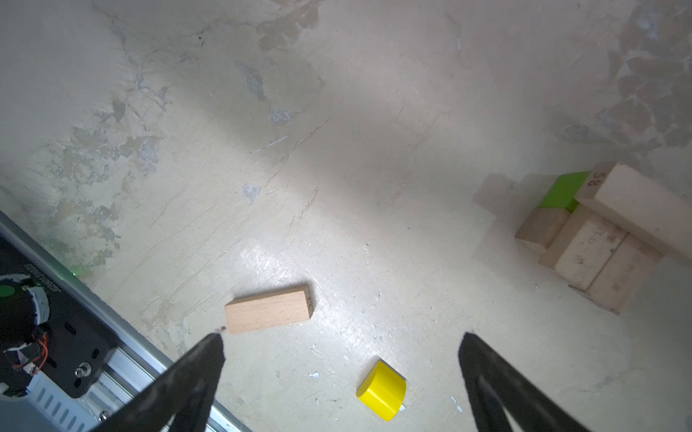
Tap the lime-green brick at pixel (x=558, y=198) on its right side, camera view. Does the lime-green brick at pixel (x=558, y=198) end up farther or closer, relative to the yellow block at pixel (x=380, y=392)?
closer

Moving the lime-green brick at pixel (x=558, y=198) away from the photo's centre by pulling: which side is the puller on, right or left?
right

